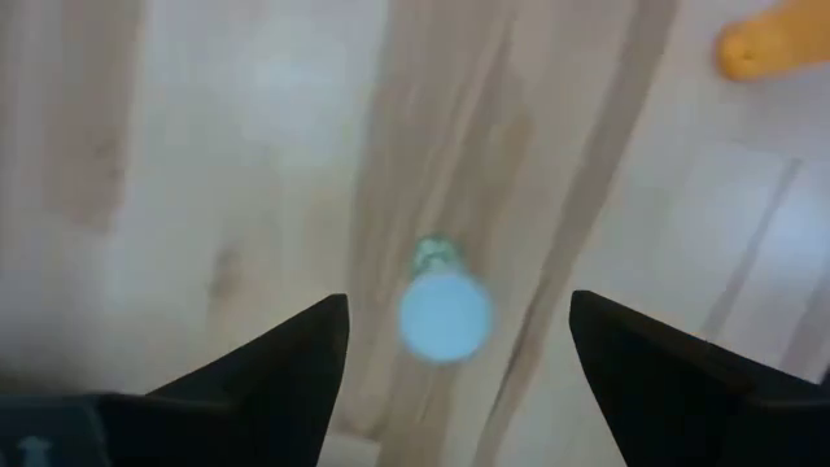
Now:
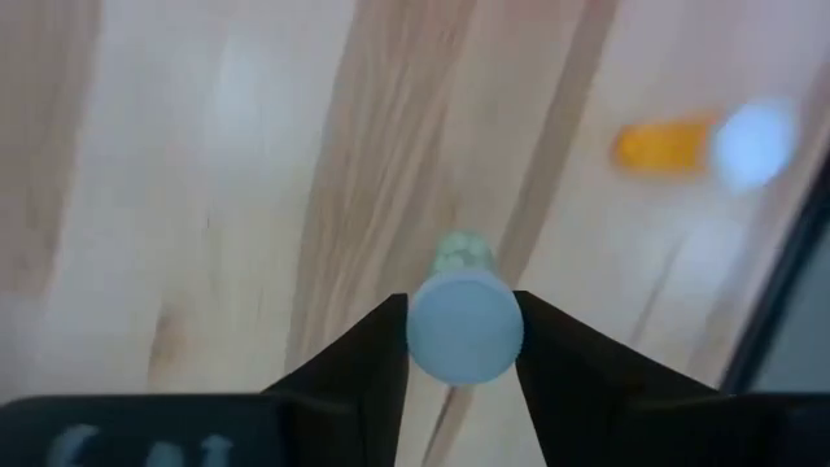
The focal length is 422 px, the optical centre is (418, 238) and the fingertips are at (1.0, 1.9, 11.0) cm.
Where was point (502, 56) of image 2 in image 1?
out of view
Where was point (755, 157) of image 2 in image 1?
out of view
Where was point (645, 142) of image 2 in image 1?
[756, 38]
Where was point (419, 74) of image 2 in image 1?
out of view
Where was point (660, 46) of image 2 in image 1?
out of view
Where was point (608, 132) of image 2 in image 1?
[708, 33]
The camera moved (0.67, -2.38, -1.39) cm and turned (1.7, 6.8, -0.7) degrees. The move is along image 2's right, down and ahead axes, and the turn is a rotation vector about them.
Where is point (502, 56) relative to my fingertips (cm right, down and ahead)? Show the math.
In image 1: out of view, so can't triangulate
Depth ≈ 17.1 cm
Right of the camera = (x - centre x) * depth / focal length = (502 - 418) * 17.1 / 422 = 3.4 cm
Down from the camera = (y - centre y) * depth / focal length = (56 - 238) * 17.1 / 422 = -7.4 cm
From the fingertips = (right, down, depth) - fingertips = (3.4, -7.4, 17.1) - (1.0, 1.9, 11.0) = (2.4, -9.3, 6.1) cm
Between the fingers? no
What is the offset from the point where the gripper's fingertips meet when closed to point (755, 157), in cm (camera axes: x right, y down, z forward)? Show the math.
In image 1: out of view, so can't triangulate
Depth ≈ 13.6 cm
Right of the camera = (x - centre x) * depth / focal length = (755 - 418) * 13.6 / 422 = 10.9 cm
Down from the camera = (y - centre y) * depth / focal length = (157 - 238) * 13.6 / 422 = -2.6 cm
From the fingertips = (right, down, depth) - fingertips = (10.9, -2.6, 13.6) - (1.0, 1.9, 11.0) = (9.9, -4.5, 2.6) cm
Between the fingers? no
